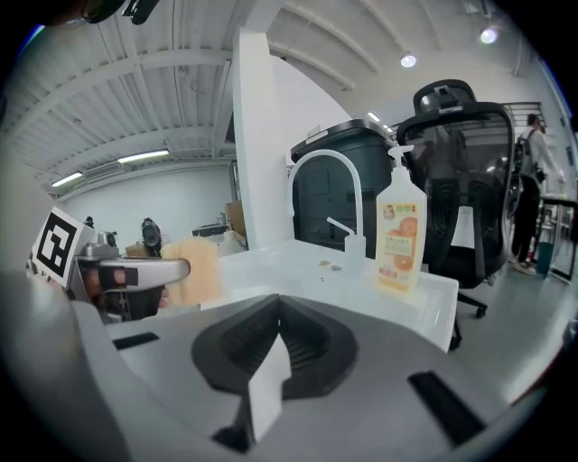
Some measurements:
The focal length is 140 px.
How far off is the point at column 342, row 267 from whoever took this picture? Answer in cm. Answer in a sentence.
The distance from the camera to the point at column 342, row 267 is 40.9 centimetres.

Can you tell how far the point at column 181, row 189 is from the camera? Answer in cm. Answer in a sentence.
Measured from the camera, the point at column 181, row 189 is 315.1 centimetres away.

Tell me how far into the scene the point at column 301, row 118 sits, measured from the camera. Answer in cm. Answer in a sentence.
The point at column 301, row 118 sits 184.3 centimetres from the camera.

Am I right that the point at column 320, row 115 is closer to the camera than the point at column 280, row 215, or not?
no

Straight-line distance, the point at column 365, row 272 to the point at column 342, row 267? Answer in cm. Answer in a sentence.
The estimated distance from the point at column 342, row 267 to the point at column 365, row 272 is 7.8 centimetres.

Report the depth value at the point at column 365, row 272. Answer in cm. Answer in a sentence.
In camera coordinates, the point at column 365, row 272 has a depth of 34.3 centimetres.

Give me the depth of the point at column 331, row 145. Answer in cm. Answer in a sentence.
The image puts the point at column 331, row 145 at a depth of 57.0 centimetres.

How far is the point at column 320, row 115 to the point at column 280, row 215? Answer in cm. Answer in a sentence.
The point at column 280, row 215 lies at a distance from the point at column 320, row 115 of about 247.4 centimetres.

